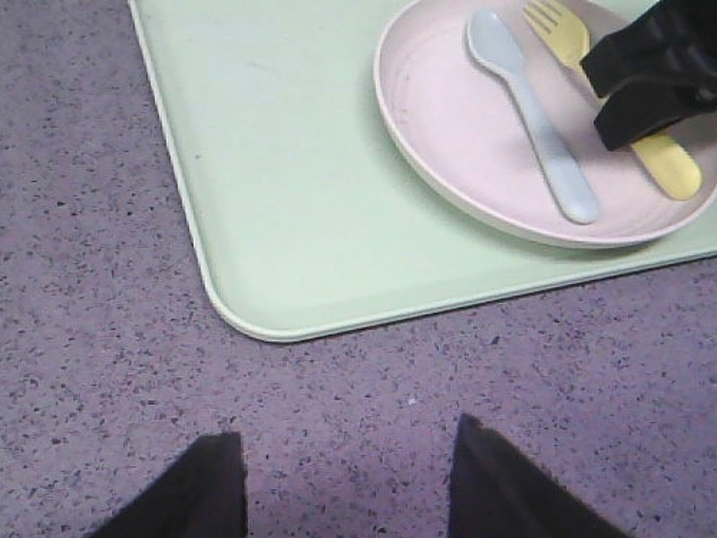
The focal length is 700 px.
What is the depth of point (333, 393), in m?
0.304
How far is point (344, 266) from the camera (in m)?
0.338
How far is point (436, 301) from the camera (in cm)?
32.4
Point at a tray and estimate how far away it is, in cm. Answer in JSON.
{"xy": [321, 237], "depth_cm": 34.5}
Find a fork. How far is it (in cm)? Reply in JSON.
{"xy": [687, 175], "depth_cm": 37.5}
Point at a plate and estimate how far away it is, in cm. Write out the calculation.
Position in the image: (452, 121)
Edge pixels: (379, 41), (690, 220)
Span in the image = √((690 - 379)² + (220 - 41)²) = 359 px
Actual span ≈ 18.9 cm
Distance from the camera = focal length · actual span / span in the image = 700 · 18.9 / 359 = 36.9 cm
